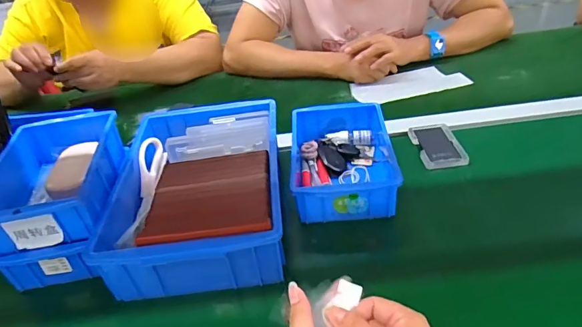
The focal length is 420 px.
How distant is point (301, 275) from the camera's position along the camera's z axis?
48.1 cm

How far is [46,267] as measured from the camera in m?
0.491

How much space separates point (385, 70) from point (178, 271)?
0.580 meters

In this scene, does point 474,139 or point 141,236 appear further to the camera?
point 474,139

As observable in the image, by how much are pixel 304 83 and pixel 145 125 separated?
14.54 inches

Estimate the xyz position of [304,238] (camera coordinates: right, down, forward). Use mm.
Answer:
(16, 94, 528)

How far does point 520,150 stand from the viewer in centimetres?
76.5

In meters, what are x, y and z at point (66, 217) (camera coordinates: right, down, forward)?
(-0.248, 0.059, 0.463)

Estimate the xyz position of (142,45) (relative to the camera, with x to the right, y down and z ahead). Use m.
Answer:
(-0.368, -0.292, 1.041)

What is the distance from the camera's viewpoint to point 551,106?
706 millimetres

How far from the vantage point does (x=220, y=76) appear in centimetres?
97.4

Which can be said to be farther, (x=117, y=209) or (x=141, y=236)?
(x=117, y=209)

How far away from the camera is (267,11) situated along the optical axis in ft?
3.077

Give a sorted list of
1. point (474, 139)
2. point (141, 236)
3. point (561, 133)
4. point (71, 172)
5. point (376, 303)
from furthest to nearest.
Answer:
point (474, 139), point (561, 133), point (71, 172), point (141, 236), point (376, 303)

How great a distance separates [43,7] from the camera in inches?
40.06

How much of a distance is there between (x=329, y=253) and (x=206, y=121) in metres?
0.286

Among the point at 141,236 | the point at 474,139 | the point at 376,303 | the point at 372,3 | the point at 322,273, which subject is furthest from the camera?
the point at 372,3

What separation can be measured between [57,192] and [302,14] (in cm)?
67.7

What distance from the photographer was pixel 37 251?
19.07 inches

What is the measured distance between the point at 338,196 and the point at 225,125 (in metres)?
0.205

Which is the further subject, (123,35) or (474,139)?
(123,35)

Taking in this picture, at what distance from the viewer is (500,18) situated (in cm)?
90.0

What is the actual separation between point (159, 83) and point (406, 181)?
603 mm
